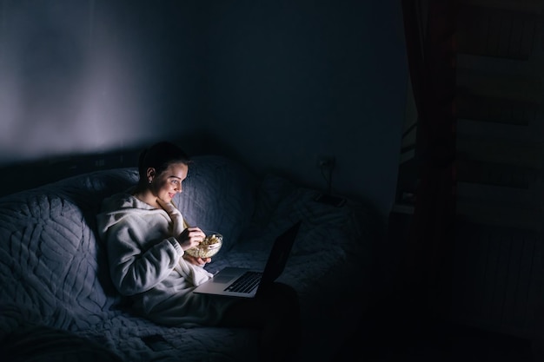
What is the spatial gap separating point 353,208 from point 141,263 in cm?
146

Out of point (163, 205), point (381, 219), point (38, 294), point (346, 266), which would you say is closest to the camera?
point (38, 294)

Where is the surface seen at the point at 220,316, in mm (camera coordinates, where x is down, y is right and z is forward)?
(488, -186, 1941)

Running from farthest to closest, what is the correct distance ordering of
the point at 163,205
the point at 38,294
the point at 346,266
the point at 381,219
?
the point at 381,219 → the point at 346,266 → the point at 163,205 → the point at 38,294

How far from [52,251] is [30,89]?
2.36ft

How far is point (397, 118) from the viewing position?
10.2 feet

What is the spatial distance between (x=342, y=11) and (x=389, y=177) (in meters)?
1.00

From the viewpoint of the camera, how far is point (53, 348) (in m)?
1.40

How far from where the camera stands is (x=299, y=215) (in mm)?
3070

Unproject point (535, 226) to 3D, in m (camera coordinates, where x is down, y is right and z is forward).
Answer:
(0.24, 1.39, 2.84)

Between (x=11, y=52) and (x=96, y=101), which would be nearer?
(x=11, y=52)

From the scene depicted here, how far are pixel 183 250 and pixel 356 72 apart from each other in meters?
1.67

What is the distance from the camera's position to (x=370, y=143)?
10.4 ft

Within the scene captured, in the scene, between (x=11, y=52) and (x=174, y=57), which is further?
(x=174, y=57)

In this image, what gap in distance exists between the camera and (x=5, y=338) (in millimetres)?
1443

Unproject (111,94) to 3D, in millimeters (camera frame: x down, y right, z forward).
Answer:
(-427, -788, 2650)

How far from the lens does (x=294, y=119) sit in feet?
10.9

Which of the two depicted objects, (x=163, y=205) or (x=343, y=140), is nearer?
(x=163, y=205)

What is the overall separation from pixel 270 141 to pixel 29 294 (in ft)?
6.33

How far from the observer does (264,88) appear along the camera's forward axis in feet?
11.1

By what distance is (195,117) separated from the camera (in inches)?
134

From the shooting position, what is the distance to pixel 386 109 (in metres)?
3.12

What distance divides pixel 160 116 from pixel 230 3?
2.93 feet
